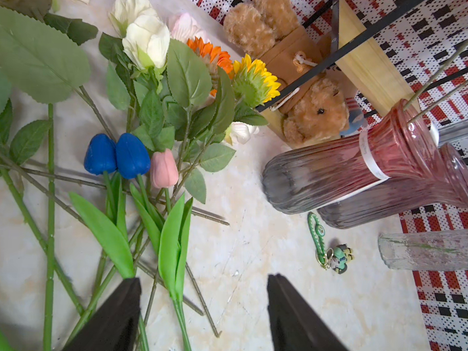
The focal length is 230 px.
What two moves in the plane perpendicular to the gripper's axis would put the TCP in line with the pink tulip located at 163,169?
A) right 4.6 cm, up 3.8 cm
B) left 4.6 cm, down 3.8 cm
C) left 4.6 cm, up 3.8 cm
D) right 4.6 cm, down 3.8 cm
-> B
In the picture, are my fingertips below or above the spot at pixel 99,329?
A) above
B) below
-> A
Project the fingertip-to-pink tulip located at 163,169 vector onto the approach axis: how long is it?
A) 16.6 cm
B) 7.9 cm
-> A
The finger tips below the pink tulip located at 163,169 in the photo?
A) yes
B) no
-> A
